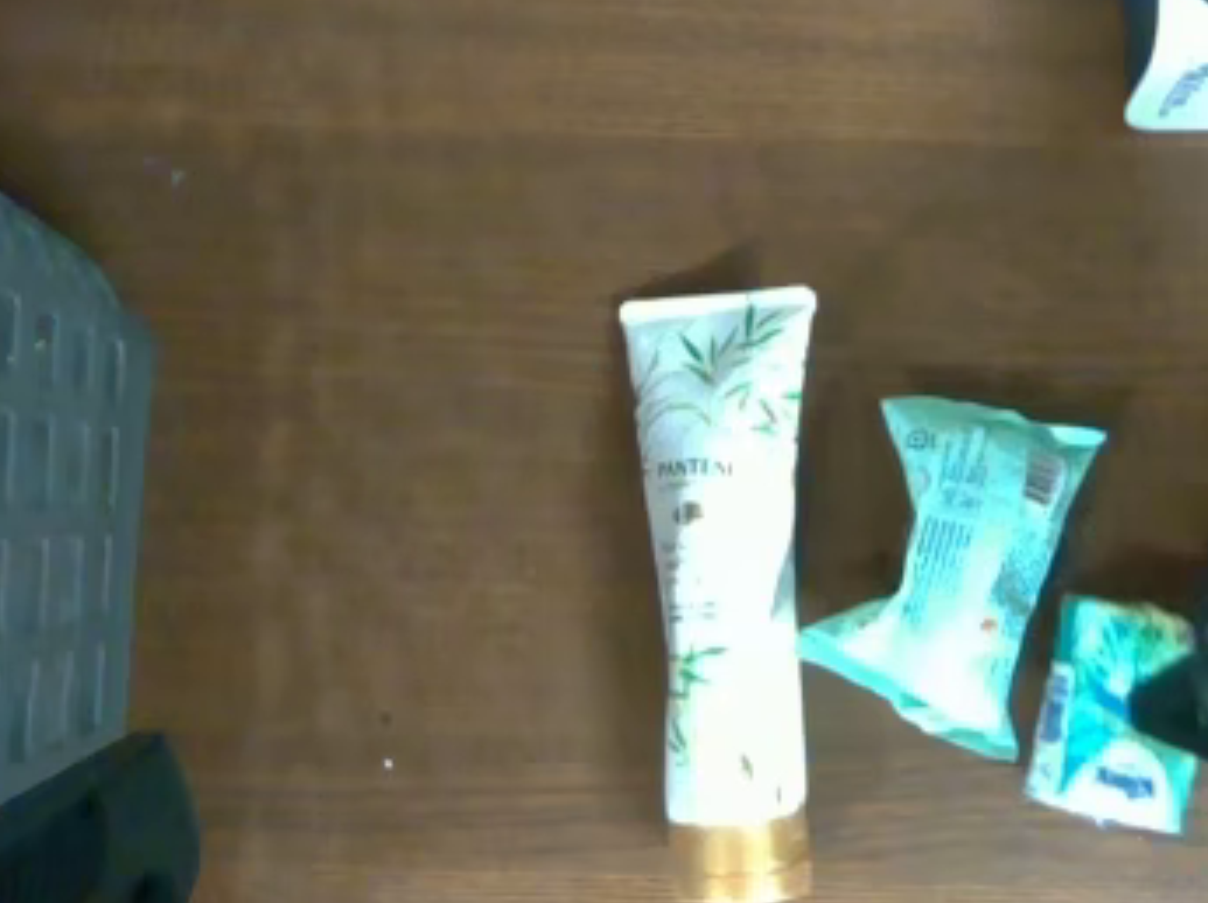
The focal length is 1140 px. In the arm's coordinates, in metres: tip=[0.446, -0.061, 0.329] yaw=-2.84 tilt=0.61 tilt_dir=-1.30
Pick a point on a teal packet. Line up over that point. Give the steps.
Teal packet: at (919, 645)
Where the gripper would land: (740, 615)
Offset right in the image ≈ 0.060 m
Offset up in the image ≈ -0.009 m
Image right, in the arm's axes = (cos(yaw), sin(yaw)) = (cos(-2.84), sin(-2.84)) = (-0.955, -0.297)
Image up, in the arm's axes = (-sin(yaw), cos(yaw)) = (0.297, -0.955)
Move = offset right × image right + offset up × image up = 0.060 × (-0.955, -0.297) + (-0.009) × (0.297, -0.955) = (-0.060, -0.009) m
New position = tip + move = (0.446, -0.061) + (-0.060, -0.009) = (0.386, -0.070) m
Length of the move = √((-0.060)² + (-0.009)²) = 0.061 m
Lined up before moving (within 0.02 m)? 0.061 ≥ 0.02, so no
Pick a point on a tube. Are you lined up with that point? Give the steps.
Tube: at (716, 348)
Where the gripper would land: (740, 615)
Offset right in the image ≈ -0.009 m
Offset up in the image ≈ 0.094 m
Image right, in the arm's axes = (cos(yaw), sin(yaw)) = (cos(-2.84), sin(-2.84)) = (-0.955, -0.297)
Image up, in the arm's axes = (-sin(yaw), cos(yaw)) = (0.297, -0.955)
Move = offset right × image right + offset up × image up = -0.009 × (-0.955, -0.297) + 0.094 × (0.297, -0.955) = (0.037, -0.087) m
New position = tip + move = (0.446, -0.061) + (0.037, -0.087) = (0.483, -0.148) m
Length of the move = √(0.037² + (-0.087)²) = 0.095 m
Lined up (within 0.02 m)? 0.095 ≥ 0.02, so no
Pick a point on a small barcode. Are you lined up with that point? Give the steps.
Small barcode: at (1045, 470)
Where the gripper would land: (740, 615)
Offset right in the image ≈ 0.107 m
Offset up in the image ≈ 0.050 m
Image right, in the arm's axes = (cos(yaw), sin(yaw)) = (cos(-2.84), sin(-2.84)) = (-0.955, -0.297)
Image up, in the arm's axes = (-sin(yaw), cos(yaw)) = (0.297, -0.955)
Move = offset right × image right + offset up × image up = 0.107 × (-0.955, -0.297) + 0.050 × (0.297, -0.955) = (-0.087, -0.080) m
New position = tip + move = (0.446, -0.061) + (-0.087, -0.080) = (0.359, -0.141) m
Length of the move = √((-0.087)² + (-0.080)²) = 0.118 m
Lined up (within 0.02 m)? 0.118 ≥ 0.02, so no
